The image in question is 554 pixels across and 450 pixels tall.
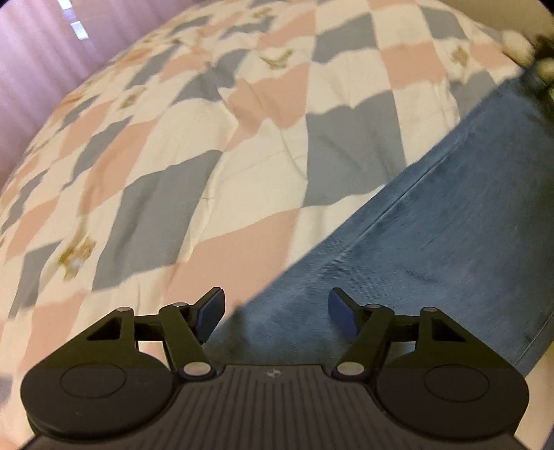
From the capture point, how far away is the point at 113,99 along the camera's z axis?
0.404 metres

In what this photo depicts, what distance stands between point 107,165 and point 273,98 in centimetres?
24.3

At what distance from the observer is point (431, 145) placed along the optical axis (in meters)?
0.228

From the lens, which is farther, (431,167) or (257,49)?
(257,49)

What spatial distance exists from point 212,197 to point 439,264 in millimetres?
203

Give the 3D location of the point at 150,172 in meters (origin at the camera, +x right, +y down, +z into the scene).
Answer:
(-0.143, -0.072, 0.268)

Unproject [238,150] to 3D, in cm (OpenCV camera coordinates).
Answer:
(-3.7, -8.6, 25.1)

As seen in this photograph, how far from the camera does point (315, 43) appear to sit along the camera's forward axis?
1.144 ft

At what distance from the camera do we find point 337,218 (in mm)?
206

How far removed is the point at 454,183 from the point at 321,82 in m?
0.212

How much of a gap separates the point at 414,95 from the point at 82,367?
1.246ft

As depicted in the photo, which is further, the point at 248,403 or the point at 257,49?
the point at 257,49

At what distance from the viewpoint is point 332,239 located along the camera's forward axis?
0.192 meters

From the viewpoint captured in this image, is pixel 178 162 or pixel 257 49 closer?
pixel 178 162

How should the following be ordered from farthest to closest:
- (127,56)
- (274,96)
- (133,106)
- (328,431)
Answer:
(127,56) > (133,106) > (274,96) > (328,431)

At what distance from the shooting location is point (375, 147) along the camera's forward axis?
0.784 ft

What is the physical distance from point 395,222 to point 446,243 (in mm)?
47

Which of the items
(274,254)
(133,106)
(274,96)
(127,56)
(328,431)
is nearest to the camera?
(328,431)

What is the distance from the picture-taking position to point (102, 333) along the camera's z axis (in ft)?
0.246

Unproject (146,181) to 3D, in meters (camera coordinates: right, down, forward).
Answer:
(-0.145, -0.060, 0.263)

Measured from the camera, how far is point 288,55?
341mm

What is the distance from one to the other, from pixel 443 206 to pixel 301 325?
15.3cm

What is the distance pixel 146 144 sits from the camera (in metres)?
0.289
